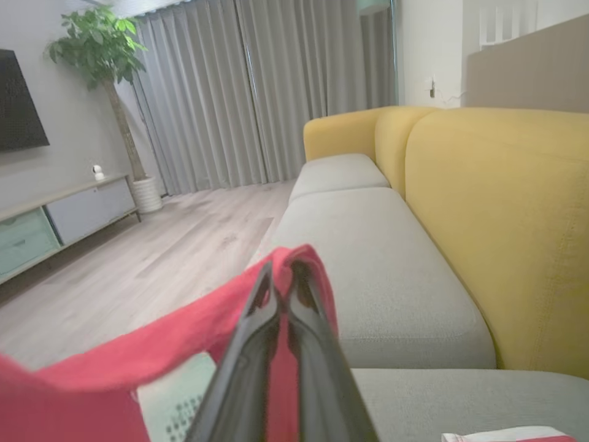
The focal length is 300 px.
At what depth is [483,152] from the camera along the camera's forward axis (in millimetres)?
693

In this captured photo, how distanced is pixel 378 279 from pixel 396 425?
1.269 ft

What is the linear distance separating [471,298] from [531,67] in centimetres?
78.5

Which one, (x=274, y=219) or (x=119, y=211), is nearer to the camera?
(x=274, y=219)

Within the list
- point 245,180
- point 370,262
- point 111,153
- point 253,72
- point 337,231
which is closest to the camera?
point 370,262

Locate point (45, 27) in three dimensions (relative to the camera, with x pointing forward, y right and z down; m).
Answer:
(2.522, -2.129, -1.660)

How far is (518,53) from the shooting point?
104.2cm

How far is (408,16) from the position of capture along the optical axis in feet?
8.063

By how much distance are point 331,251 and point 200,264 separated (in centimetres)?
118.6

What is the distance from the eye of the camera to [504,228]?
0.567m

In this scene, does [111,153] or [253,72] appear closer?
[111,153]

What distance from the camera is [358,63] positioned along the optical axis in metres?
3.288

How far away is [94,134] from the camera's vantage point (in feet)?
9.606

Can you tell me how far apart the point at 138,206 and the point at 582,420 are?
3.388 m

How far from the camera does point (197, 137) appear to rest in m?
3.813

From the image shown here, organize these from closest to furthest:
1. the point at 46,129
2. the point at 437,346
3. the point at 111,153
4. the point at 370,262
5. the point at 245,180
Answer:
1. the point at 437,346
2. the point at 370,262
3. the point at 46,129
4. the point at 111,153
5. the point at 245,180

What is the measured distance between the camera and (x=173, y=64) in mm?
3546

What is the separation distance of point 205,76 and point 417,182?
10.255 ft

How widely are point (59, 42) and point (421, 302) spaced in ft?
11.473

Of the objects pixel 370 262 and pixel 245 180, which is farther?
pixel 245 180

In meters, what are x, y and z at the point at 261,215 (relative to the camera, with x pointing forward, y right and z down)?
(2.566, -0.286, -0.042)

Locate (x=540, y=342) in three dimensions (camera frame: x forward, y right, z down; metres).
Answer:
(0.500, 0.415, 0.205)

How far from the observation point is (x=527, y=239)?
0.501 metres
